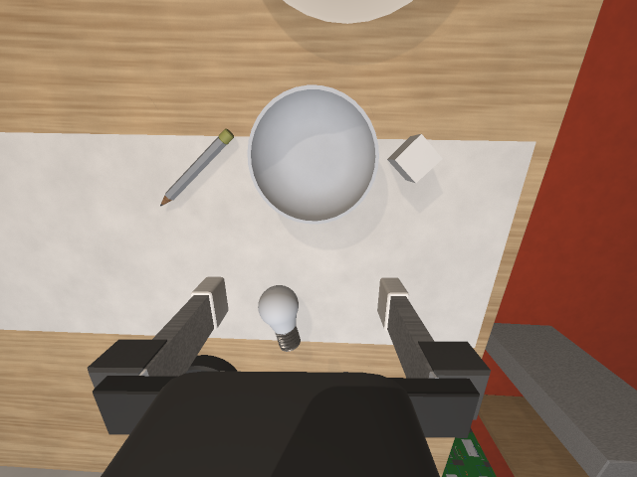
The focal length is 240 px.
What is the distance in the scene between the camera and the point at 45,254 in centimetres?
27.7

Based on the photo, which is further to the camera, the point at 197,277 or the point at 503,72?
the point at 197,277

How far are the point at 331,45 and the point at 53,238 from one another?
36.0 cm

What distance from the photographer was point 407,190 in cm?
24.0

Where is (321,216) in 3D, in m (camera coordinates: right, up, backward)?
(0.003, 0.021, -0.227)

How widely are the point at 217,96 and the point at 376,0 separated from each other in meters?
0.15

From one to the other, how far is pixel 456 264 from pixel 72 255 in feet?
1.45

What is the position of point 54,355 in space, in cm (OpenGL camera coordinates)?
(-36.8, -16.3, -33.0)

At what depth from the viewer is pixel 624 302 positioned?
1.28 metres

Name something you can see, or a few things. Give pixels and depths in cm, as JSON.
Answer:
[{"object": "cube", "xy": [414, 158], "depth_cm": 20.3}, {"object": "pencil", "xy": [198, 166], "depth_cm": 22.9}, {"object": "bulb", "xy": [281, 315], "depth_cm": 24.3}, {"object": "bowl", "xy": [313, 154], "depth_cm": 22.7}]

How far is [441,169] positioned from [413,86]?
0.08 metres

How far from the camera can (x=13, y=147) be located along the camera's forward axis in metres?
0.24

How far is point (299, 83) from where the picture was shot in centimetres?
21.3

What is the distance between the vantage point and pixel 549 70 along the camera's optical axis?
203 millimetres

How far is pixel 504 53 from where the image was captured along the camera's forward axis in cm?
20.0

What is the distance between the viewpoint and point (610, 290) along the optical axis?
4.134ft
